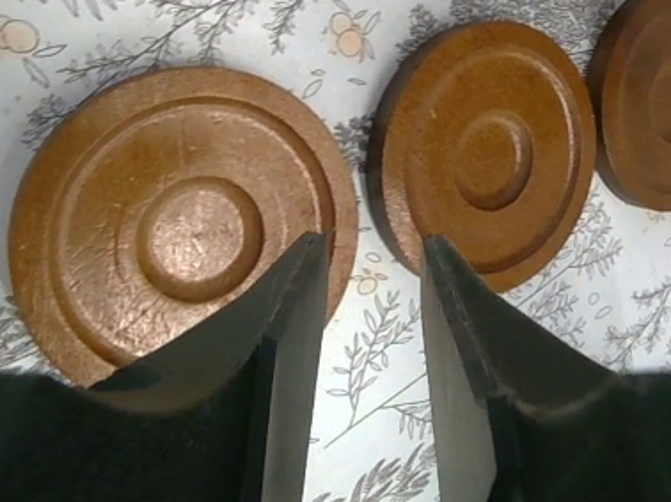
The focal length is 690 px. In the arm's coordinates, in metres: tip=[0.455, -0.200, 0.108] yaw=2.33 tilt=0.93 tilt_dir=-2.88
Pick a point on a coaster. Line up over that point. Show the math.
Coaster: pixel (173, 188)
Where the gripper would land: (230, 194)
Error right in the image ≈ -0.018 m
Error up in the image ≈ 0.004 m
Image right, in the arm's axes = (cos(yaw), sin(yaw)) = (cos(2.33), sin(2.33)) = (-0.688, 0.725)
Image up, in the arm's axes = (-sin(yaw), cos(yaw)) = (-0.725, -0.688)
Move = error right * image right + error up * image up = -0.018 * (-0.688, 0.725) + 0.004 * (-0.725, -0.688) = (0.009, -0.016) m
New position = tip + move = (0.455, -0.200) + (0.009, -0.016) = (0.464, -0.216) m
Length of the move = sqrt(0.009^2 + (-0.016)^2) = 0.018 m
Lined up already (within 0.02 m)? 0.018 < 0.02, so yes
